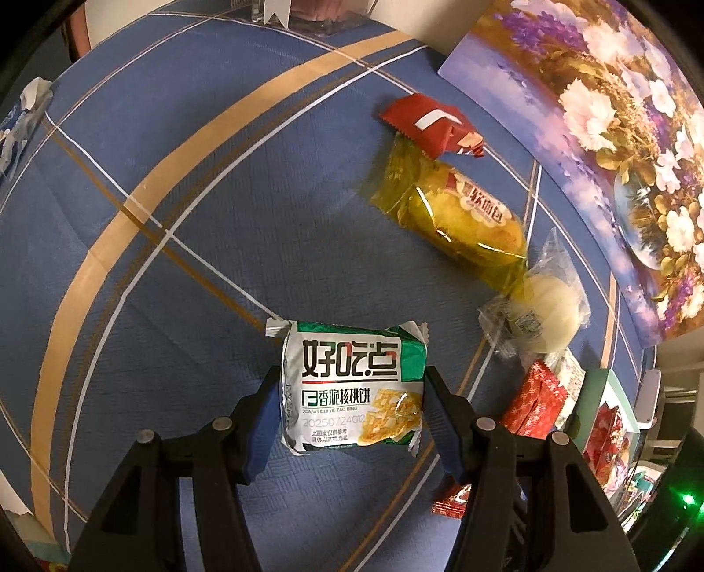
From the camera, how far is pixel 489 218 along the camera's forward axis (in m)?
0.13

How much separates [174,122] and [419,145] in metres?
0.17

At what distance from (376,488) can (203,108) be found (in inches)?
10.90

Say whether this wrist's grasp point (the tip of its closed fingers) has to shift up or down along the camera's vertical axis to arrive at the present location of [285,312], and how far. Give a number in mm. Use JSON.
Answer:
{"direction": "up", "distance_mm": 29}

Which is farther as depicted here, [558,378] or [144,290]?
[558,378]

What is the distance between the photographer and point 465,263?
160mm

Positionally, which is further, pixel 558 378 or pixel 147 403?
pixel 558 378

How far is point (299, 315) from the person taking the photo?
13.5 centimetres

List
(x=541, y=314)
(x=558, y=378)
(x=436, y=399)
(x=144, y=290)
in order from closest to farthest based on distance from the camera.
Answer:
(x=436, y=399)
(x=144, y=290)
(x=541, y=314)
(x=558, y=378)

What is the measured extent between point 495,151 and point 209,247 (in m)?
0.26

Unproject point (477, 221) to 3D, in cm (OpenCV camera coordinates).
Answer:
(6.9, -4.4, 13.2)

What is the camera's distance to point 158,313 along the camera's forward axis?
4.50 inches

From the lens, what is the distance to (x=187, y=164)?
0.422 ft

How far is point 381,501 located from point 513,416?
0.10 metres

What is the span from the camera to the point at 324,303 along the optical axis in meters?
0.14

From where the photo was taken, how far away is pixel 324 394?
9.7cm

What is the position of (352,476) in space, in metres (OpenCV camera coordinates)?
(0.001, 0.097, 0.127)

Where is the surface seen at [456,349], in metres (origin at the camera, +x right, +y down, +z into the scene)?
(0.065, 0.030, 0.156)

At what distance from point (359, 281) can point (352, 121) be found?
0.12 metres

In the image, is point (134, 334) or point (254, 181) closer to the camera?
point (134, 334)

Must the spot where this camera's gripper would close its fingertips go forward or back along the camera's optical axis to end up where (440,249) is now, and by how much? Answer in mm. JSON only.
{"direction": "forward", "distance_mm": 32}

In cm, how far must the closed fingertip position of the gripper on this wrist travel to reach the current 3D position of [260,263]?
7.2

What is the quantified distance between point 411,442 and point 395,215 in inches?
4.81

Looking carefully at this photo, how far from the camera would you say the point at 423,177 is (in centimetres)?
12.7

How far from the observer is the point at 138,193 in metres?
0.12

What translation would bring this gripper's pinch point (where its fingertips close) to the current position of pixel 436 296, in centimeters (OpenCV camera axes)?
(5.2, -3.8, 2.7)

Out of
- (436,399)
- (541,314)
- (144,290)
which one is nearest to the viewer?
(436,399)
